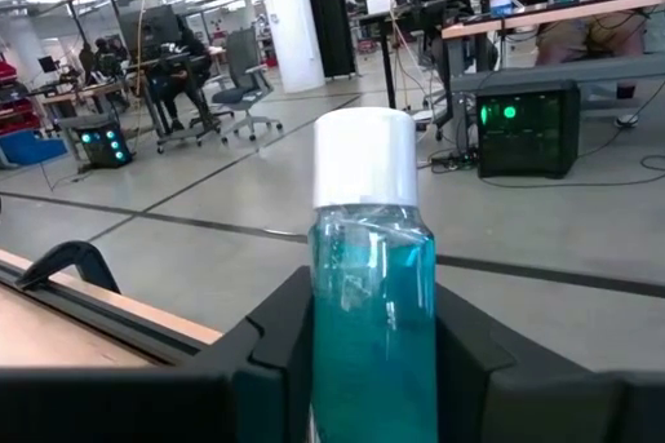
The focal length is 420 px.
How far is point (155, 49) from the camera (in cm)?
431.3
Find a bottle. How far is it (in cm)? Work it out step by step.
Location: (371, 236)
Edge pixels: (313, 276), (433, 274)
Size in the image = √((433 - 313)² + (276 - 274)²) = 120 px
True size ≈ 2.5 cm
Distance = focal length × true size / size in the image = 420 × 2.5 / 120 = 8.8 cm
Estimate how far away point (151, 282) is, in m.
2.15
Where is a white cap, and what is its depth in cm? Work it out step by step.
Location: (364, 134)
Edge pixels: (315, 157), (415, 157)
Size in the image = 415 - 315 = 100 px
True size ≈ 2.4 cm
Distance = focal length × true size / size in the image = 420 × 2.4 / 100 = 10.1 cm
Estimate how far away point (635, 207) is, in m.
1.86
